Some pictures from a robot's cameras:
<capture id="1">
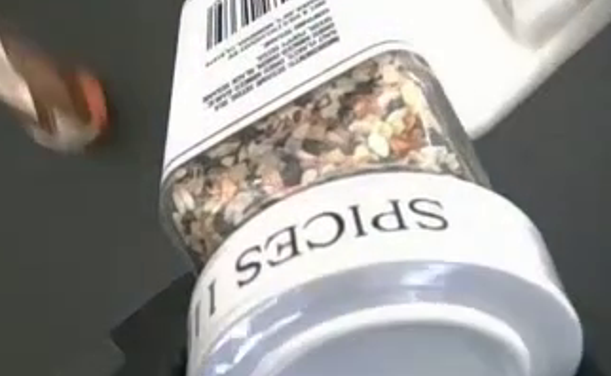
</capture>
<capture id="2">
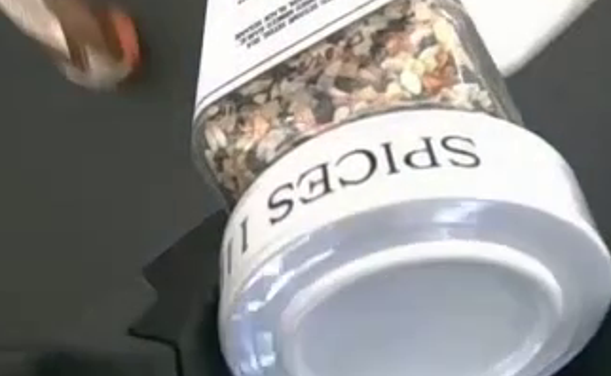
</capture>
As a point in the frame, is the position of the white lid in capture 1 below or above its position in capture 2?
Below
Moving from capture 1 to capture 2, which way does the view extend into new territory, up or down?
Down
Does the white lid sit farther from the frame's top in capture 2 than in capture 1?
No
